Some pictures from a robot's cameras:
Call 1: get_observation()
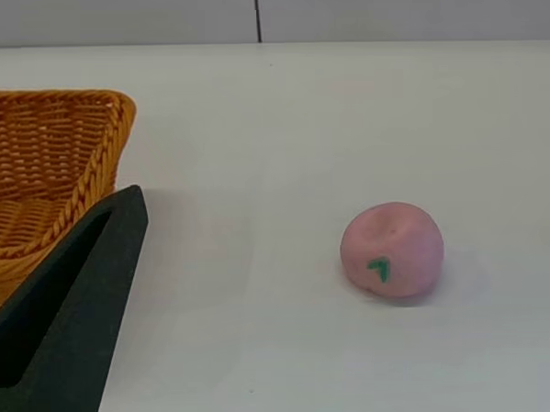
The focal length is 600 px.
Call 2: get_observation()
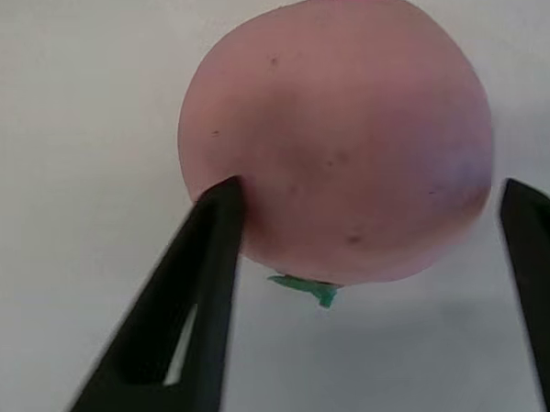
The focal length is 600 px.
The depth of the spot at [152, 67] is 15.7 cm.
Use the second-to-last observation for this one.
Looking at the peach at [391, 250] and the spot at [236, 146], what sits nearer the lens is the peach at [391, 250].
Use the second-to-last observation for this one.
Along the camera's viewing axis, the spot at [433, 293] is 37.7 cm out.
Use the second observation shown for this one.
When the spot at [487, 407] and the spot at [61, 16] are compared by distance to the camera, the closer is the spot at [61, 16].
